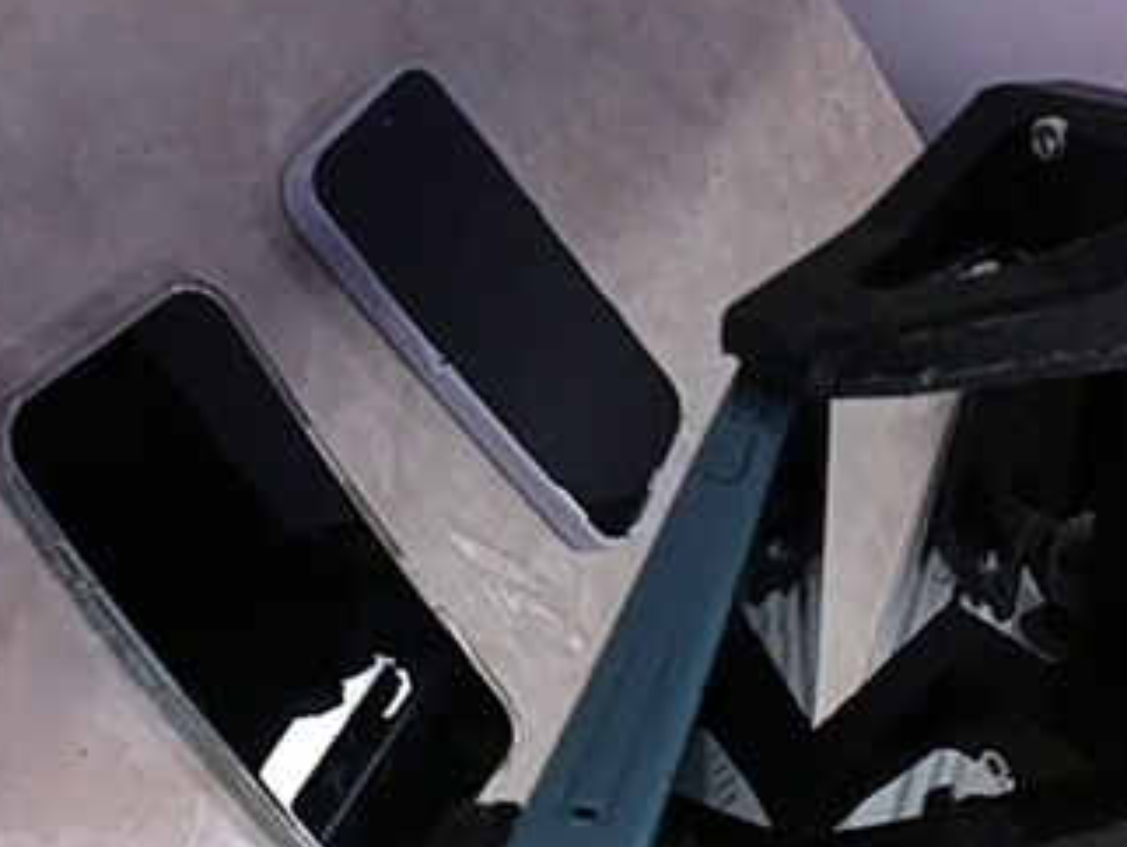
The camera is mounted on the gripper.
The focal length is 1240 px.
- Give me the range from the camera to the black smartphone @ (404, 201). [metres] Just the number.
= 0.345
